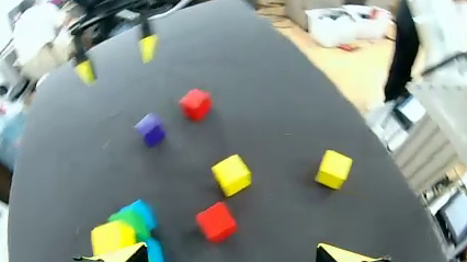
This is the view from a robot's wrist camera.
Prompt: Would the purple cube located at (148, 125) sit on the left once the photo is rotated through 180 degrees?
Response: No.

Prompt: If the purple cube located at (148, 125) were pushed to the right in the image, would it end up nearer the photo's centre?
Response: Yes.

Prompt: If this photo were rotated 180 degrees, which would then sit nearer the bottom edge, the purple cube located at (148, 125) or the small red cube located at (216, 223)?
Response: The purple cube.

